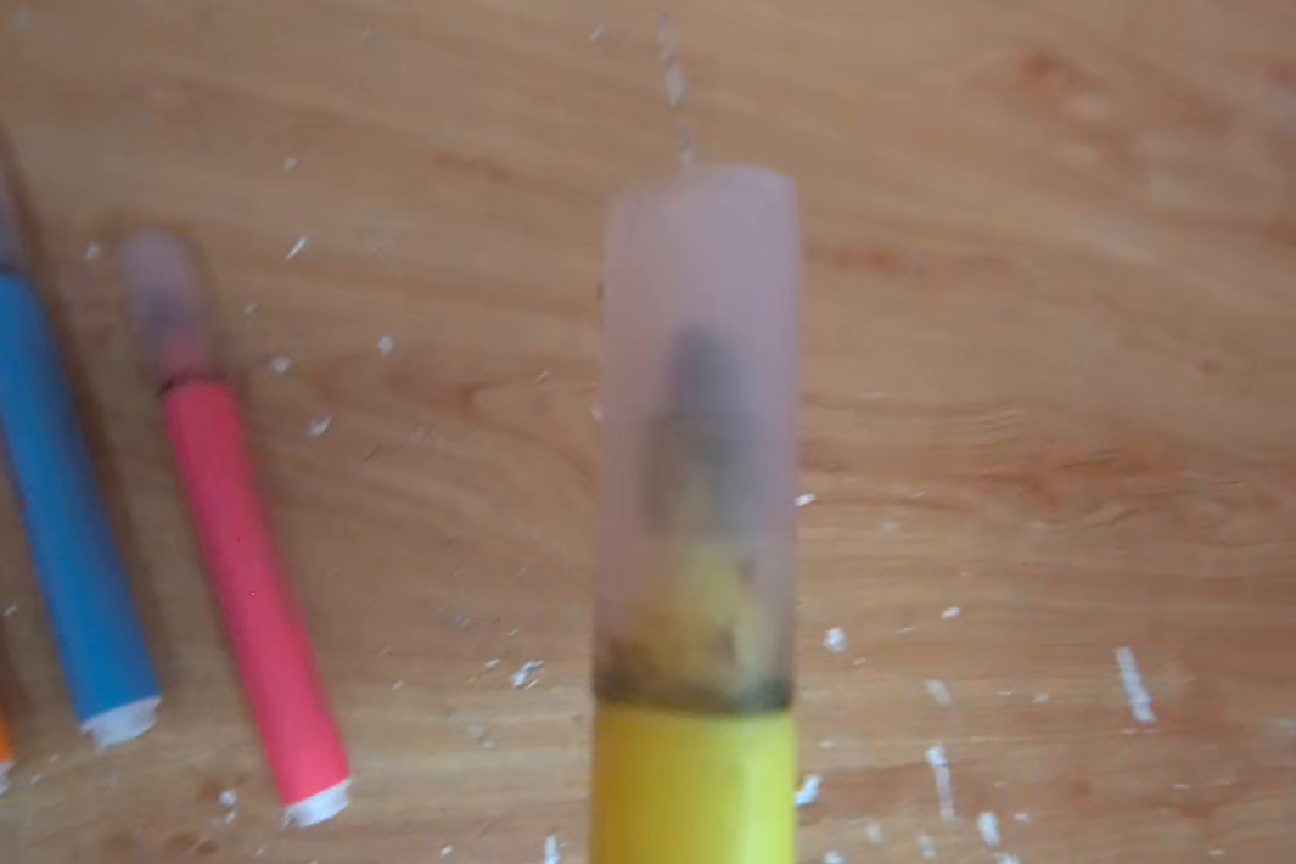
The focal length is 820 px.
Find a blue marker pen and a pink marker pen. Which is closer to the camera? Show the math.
Blue marker pen: pixel (67, 526), depth ≈ 17.6 cm
Pink marker pen: pixel (157, 268), depth ≈ 20.1 cm
Compare the depths: 17.6 < 20.1
Closer: blue marker pen
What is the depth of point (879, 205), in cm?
31.6
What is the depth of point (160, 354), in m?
0.19
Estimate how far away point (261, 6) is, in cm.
23.3
